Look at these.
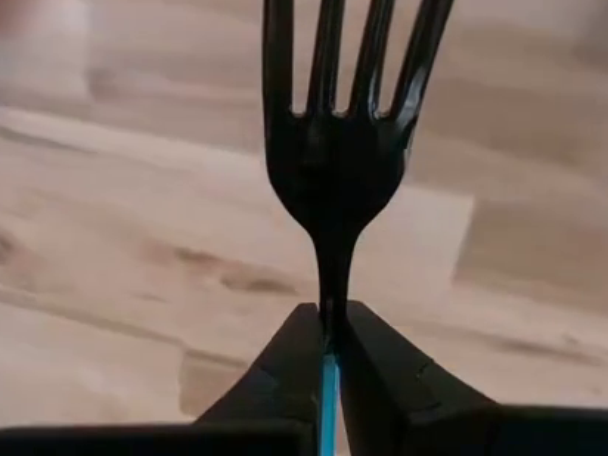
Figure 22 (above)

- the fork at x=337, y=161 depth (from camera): 92 mm
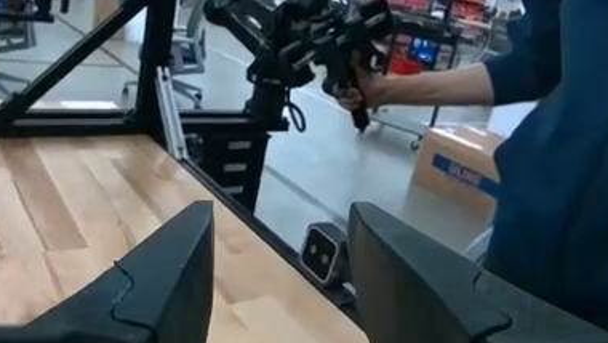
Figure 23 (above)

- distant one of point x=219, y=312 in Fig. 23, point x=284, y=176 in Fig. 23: point x=284, y=176 in Fig. 23
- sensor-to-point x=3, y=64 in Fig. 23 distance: 3341 mm
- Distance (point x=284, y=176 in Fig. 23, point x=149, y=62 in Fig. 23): 2405 mm
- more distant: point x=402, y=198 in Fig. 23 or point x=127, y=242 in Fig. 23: point x=402, y=198 in Fig. 23
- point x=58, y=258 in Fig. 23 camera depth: 464 mm
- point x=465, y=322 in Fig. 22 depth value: 185 mm
